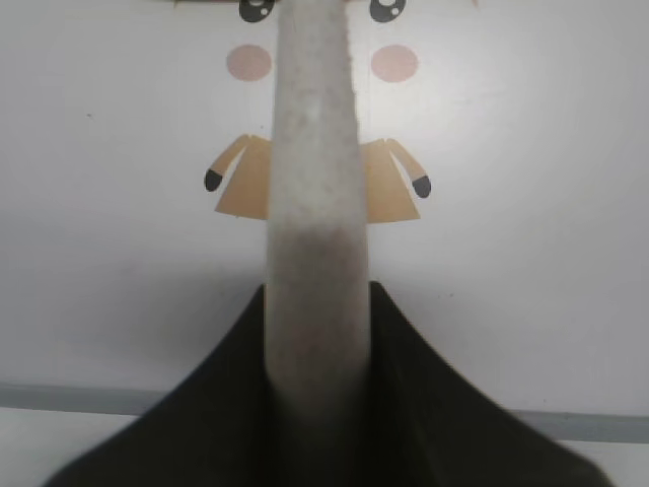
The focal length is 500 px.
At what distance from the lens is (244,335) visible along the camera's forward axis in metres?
0.094

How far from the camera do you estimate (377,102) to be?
5.55 inches

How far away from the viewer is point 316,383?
0.280 feet

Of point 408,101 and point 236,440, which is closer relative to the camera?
point 236,440

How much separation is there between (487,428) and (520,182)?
0.088 m

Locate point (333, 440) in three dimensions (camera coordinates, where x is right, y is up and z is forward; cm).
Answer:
(0.1, -3.7, 8.5)

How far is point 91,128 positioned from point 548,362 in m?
0.150

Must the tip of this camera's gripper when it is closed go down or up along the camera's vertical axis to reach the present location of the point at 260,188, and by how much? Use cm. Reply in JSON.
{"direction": "up", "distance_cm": 3.6}

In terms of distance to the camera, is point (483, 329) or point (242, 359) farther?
point (483, 329)

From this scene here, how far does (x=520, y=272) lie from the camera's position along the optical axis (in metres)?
0.140

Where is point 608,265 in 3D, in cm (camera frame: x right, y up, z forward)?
(7.7, -1.1, 13.7)

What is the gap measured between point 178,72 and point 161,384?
0.310 feet

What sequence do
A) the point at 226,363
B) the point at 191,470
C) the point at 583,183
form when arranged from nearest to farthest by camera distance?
the point at 191,470 < the point at 226,363 < the point at 583,183

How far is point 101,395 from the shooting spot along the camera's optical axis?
0.157 metres

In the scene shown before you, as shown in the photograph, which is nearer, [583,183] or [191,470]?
[191,470]

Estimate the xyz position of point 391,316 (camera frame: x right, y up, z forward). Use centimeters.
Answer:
(1.3, -1.8, 10.1)

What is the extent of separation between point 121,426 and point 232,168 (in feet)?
0.302

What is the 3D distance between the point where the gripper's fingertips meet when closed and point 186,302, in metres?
0.051

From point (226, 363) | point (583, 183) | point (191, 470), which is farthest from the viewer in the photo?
point (583, 183)

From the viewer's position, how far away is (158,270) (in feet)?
0.498

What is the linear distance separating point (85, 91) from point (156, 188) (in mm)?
36

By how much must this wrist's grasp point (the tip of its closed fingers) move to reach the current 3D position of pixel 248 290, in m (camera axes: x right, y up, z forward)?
(-0.022, 0.006, 0.028)

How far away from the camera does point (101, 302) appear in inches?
6.09

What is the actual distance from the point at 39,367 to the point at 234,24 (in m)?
0.122

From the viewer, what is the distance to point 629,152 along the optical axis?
135 mm

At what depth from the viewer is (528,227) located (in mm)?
139

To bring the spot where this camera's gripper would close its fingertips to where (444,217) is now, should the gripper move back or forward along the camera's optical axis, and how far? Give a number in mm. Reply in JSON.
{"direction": "forward", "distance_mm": 20}
